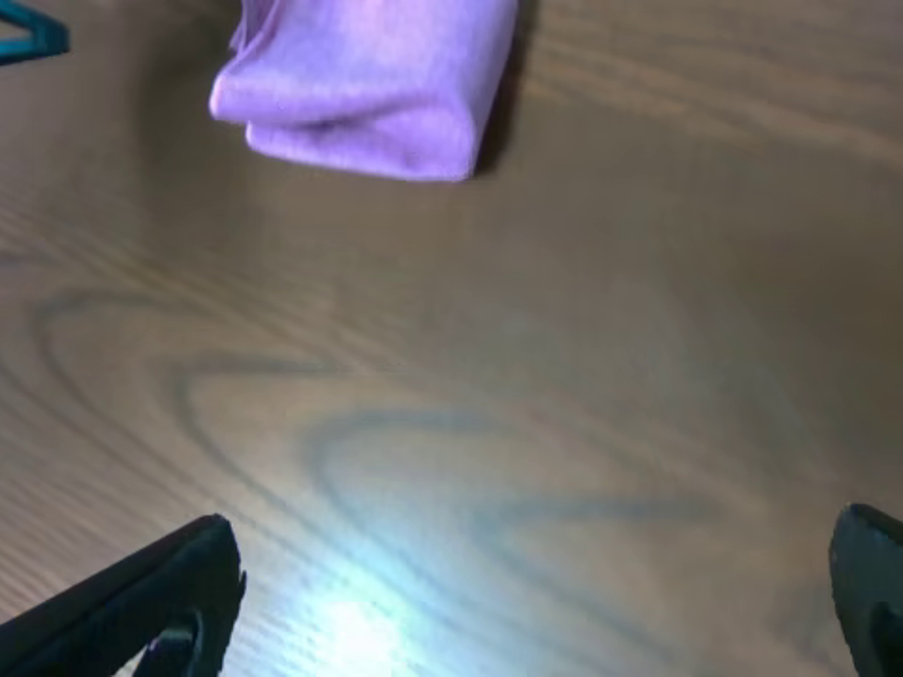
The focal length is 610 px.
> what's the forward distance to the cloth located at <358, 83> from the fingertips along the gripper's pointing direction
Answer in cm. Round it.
26 centimeters
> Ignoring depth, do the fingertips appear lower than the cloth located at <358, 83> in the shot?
yes
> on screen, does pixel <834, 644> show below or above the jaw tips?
below
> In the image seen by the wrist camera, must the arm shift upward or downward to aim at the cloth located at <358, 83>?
up
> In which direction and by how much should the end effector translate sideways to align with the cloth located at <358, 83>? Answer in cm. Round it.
left 8 centimeters
